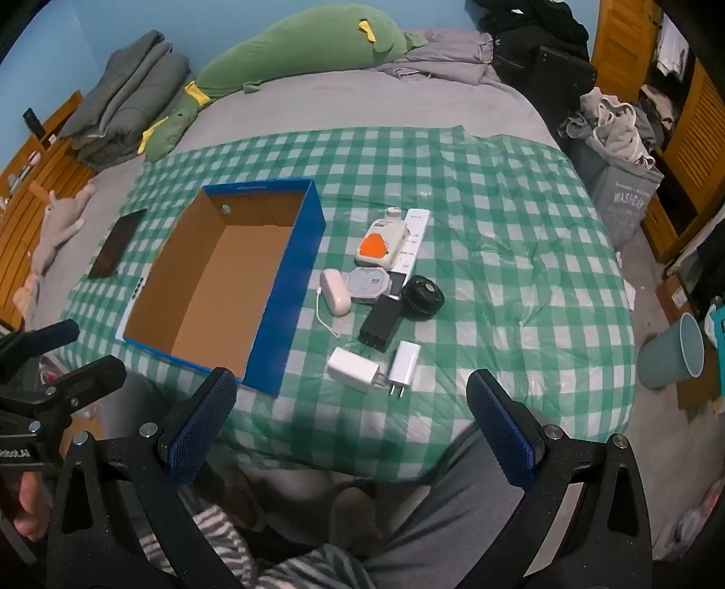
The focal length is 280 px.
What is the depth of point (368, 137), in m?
0.601
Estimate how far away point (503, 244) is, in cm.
41.8
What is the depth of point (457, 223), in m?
0.447
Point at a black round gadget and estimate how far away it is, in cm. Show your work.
Location: (421, 297)
Edge pixels: (403, 287), (437, 311)
Apparent size = √((437 − 403)² + (311 − 287)²) = 42 px
True size ≈ 5.6 cm
Depth = focal length × true size ÷ apparent size = 280 × 5.6 ÷ 42 = 37.3 cm
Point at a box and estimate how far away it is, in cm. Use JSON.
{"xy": [222, 293], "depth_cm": 45.2}
